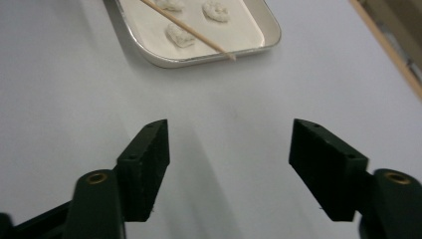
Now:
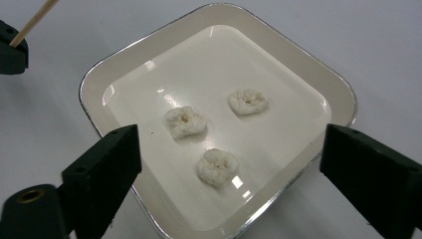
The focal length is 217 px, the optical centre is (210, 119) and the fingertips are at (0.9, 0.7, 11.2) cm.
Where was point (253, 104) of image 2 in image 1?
[219, 13]
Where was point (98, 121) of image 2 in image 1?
out of view
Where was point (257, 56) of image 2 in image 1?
out of view
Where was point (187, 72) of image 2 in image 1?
out of view
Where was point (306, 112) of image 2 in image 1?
[249, 37]
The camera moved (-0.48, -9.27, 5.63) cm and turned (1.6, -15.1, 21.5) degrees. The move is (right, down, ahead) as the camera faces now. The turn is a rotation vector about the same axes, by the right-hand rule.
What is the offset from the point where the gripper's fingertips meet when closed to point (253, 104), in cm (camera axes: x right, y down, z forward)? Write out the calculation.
Match in image 1: (219, 13)
Lens distortion: small
With the camera's turn undone = (219, 13) rotated by (-1.6, 15.1, -21.5) degrees = (237, 12)
Shift in y = 12 − 104 = -92 px
Pixels from centre = 12 − 119 = -107 px
Depth = (focal length × move down − pixels from centre × move ahead) / shift = (217 × (-9.27) − (-107) × 5.63) / (-92) = (-2011.59 − (-602.41)) / (-92) = -1409.18 / (-92) = 15.3 cm
Right of the camera = (x − centre x) × depth / focal length = (253 − 210) × 15.3 / 217 = 3.0 cm
Down from the camera = (y − centre y) × depth / focal length = (104 − 119) × 15.3 / 217 = -1.1 cm
Offset = (right, down, depth) − fingertips = (3.0, -1.1, 15.3) − (0.9, 0.7, 11.2) = (2.1, -1.8, 4.1) cm
Would the fingertips close on that exact spot? no
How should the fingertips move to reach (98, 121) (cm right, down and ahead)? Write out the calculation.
Match in image 1: out of view, so can't triangulate
Depth by eye ≈ 14.9 cm
Right of the camera = (x − centre x) × depth / focal length = (98 − 210) × 14.9 / 217 = -7.7 cm
Down from the camera = (y − centre y) × depth / focal length = (121 − 119) × 14.9 / 217 = 0.1 cm
Offset = (right, down, depth) − fingertips = (-7.7, 0.1, 14.9) − (0.9, 0.7, 11.2) = (-8.6, -0.6, 3.7) cm
Would the fingertips close on that exact spot? no
